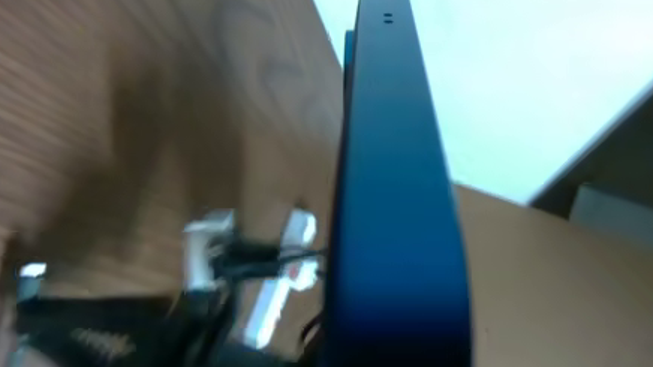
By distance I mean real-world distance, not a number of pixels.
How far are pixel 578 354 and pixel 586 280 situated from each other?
0.15m

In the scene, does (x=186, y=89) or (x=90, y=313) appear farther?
(x=186, y=89)

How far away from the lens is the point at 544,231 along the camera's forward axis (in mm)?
1007

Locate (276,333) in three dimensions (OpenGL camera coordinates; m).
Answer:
(-0.086, -0.260, -0.844)

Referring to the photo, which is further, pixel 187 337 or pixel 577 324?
pixel 577 324

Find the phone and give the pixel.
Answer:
(394, 229)

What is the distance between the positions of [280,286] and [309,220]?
10.3cm

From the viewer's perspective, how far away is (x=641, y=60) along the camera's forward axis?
425 mm

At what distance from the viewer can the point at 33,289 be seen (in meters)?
0.31

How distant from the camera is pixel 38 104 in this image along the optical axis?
0.916ft

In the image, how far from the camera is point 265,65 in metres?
0.50

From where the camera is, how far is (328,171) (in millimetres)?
839

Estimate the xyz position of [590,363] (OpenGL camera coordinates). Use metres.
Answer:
(0.546, -0.371, -0.930)

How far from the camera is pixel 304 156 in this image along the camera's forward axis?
0.70 meters

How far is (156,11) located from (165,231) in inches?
7.14

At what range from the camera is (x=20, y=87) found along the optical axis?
267 mm

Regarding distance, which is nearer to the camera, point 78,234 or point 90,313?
point 90,313

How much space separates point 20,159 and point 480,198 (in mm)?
932
